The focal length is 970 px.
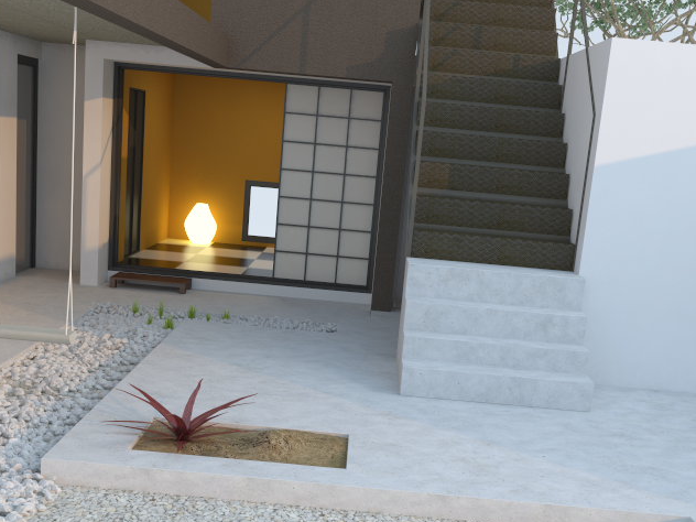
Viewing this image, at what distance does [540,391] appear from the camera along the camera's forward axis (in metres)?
5.82

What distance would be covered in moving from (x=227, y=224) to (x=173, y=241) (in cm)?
72

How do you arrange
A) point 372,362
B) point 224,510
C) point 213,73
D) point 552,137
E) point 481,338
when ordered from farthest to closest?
point 213,73 > point 552,137 > point 372,362 > point 481,338 > point 224,510

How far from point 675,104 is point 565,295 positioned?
1.39 metres

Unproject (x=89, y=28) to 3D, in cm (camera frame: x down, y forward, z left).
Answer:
(-175, 757, 195)

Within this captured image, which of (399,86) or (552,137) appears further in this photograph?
(399,86)

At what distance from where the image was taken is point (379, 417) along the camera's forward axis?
5322 millimetres

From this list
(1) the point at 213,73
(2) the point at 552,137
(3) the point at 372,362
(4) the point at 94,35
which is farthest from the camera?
(1) the point at 213,73

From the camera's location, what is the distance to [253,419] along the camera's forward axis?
16.7 feet

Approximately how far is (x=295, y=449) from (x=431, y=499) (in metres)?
0.76

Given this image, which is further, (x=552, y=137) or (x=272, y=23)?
(x=272, y=23)

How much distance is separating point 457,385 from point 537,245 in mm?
1345

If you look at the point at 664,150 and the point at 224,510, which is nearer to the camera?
the point at 224,510

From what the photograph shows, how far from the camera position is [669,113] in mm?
6350

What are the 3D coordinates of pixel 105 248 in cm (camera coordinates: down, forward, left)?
(-12, 927, 230)

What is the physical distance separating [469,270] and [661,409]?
4.90 feet

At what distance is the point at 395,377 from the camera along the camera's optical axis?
248 inches

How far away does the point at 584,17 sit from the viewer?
7247mm

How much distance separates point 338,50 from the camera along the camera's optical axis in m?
8.45

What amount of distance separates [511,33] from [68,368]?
4.51m

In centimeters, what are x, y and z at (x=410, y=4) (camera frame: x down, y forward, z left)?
(-212, 839, -52)

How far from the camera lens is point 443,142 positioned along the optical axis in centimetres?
733

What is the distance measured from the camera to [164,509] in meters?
4.06
